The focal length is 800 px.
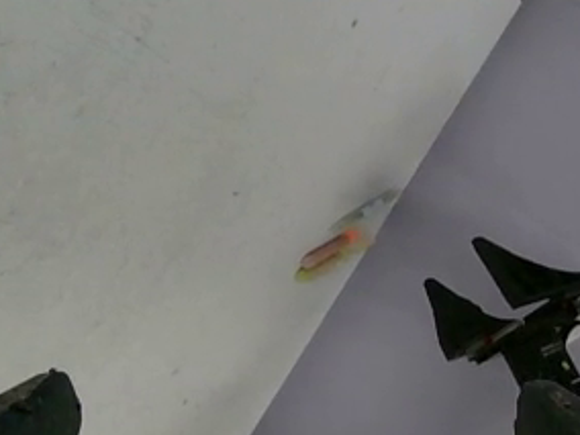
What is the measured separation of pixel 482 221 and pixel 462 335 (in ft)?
0.702

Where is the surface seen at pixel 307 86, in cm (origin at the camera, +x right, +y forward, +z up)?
(1.2, 55.5, 8.7)

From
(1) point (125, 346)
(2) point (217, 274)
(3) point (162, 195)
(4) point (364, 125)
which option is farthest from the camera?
(4) point (364, 125)

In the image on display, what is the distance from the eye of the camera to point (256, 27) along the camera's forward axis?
0.453 m

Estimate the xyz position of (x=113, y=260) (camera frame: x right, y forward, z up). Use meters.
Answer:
(-0.099, 0.458, -0.025)

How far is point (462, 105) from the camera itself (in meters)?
0.969

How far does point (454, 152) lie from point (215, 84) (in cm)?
56.9

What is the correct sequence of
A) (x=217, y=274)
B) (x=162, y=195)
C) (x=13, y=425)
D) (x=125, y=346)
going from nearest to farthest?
(x=13, y=425) → (x=162, y=195) → (x=125, y=346) → (x=217, y=274)

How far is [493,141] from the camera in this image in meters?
0.954

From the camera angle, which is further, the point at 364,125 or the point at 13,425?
the point at 364,125

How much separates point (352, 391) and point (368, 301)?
4.45 inches

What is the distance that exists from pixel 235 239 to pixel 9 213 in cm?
24.8

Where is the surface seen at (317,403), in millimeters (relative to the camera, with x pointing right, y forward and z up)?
(35, 986, -233)

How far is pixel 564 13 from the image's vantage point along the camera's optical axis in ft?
3.114

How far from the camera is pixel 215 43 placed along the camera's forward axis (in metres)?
0.427

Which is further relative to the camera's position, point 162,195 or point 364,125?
point 364,125

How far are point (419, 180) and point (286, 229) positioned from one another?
0.345 metres

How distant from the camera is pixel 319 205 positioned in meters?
0.712

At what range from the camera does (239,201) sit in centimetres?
56.3

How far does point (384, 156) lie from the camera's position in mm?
793

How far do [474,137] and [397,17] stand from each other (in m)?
0.370

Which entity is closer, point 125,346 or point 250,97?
point 250,97

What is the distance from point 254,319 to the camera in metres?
0.732
